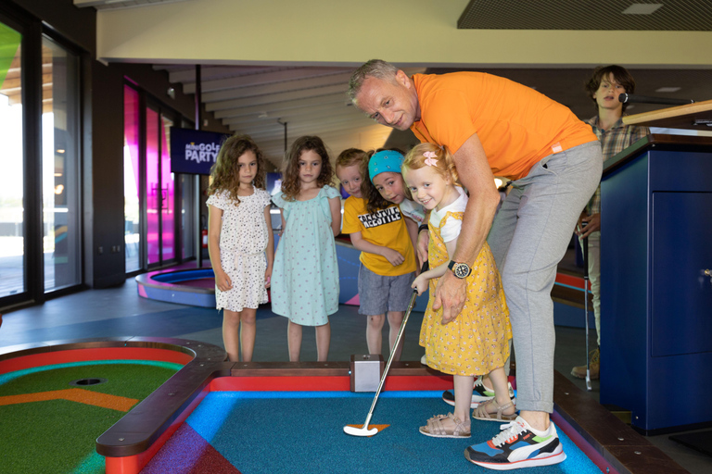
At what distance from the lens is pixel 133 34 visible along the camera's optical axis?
20.4 ft

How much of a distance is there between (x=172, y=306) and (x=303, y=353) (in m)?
2.31

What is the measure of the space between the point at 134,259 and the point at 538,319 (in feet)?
25.9

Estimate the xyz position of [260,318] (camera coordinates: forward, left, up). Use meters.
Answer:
(4.33, 0.81, -0.70)

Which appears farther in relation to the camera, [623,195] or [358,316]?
[358,316]

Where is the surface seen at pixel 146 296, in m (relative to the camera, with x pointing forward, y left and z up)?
(5.49, 2.27, -0.65)

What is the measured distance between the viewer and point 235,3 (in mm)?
6109

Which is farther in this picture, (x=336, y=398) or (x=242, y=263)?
(x=242, y=263)

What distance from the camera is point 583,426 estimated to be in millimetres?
1416

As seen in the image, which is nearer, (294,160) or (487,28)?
(294,160)

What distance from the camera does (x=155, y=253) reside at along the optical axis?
9.17 m

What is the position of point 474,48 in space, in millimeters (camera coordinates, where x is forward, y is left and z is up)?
(6102, -1422, 2269)

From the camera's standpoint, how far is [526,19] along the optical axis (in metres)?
5.71

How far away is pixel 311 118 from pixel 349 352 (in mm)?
11359

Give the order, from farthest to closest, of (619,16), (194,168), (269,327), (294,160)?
(194,168) > (619,16) > (269,327) > (294,160)

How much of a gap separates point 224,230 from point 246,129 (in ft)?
41.9

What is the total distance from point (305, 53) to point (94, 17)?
260cm

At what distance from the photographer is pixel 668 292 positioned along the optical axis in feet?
5.86

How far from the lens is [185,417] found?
1564 mm

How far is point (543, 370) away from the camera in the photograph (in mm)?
1402

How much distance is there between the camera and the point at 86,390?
2.06m

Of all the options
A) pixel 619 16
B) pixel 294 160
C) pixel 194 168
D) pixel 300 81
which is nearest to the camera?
pixel 294 160

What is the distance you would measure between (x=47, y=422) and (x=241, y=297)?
3.31 ft
